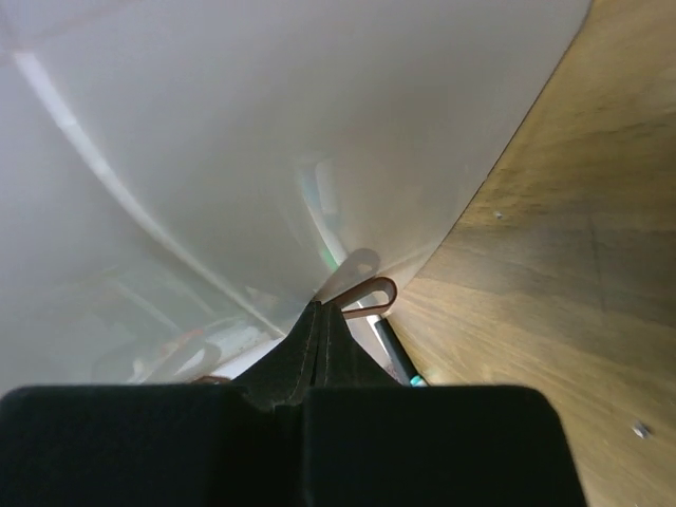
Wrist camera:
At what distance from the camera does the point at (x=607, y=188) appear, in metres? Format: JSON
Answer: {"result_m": 0.079}
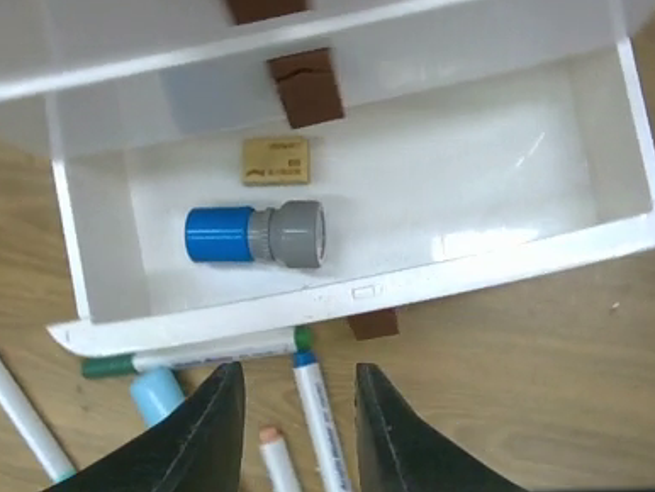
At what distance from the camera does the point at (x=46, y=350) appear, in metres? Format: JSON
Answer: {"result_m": 0.359}
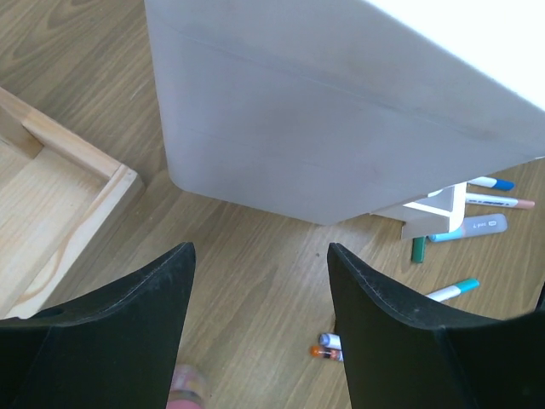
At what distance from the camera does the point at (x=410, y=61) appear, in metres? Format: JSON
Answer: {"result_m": 0.106}
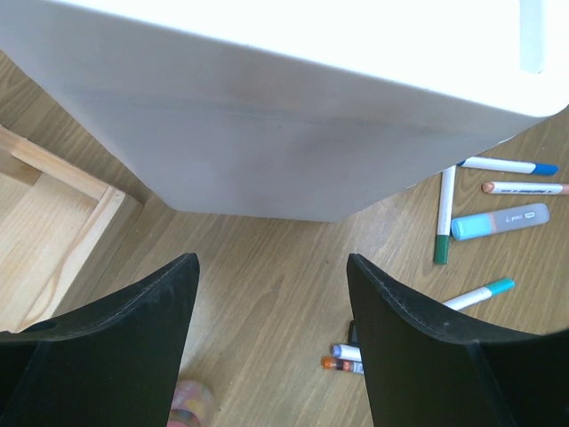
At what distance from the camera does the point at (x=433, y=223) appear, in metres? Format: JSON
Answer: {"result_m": 0.373}
